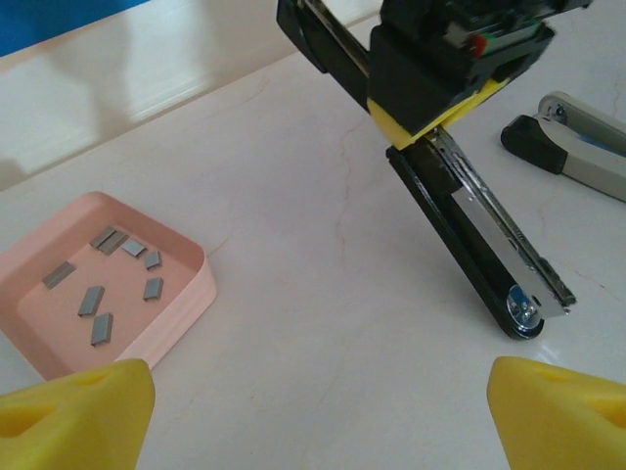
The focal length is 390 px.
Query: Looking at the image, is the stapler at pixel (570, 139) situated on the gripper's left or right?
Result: Pretty sure it's right.
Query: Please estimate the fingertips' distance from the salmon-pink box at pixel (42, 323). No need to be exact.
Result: Looks like 33 cm.
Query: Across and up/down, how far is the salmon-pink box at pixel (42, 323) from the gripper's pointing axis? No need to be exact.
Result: Move 23 cm to the left and 14 cm down.
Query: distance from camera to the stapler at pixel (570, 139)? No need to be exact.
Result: Somewhere near 33 cm.
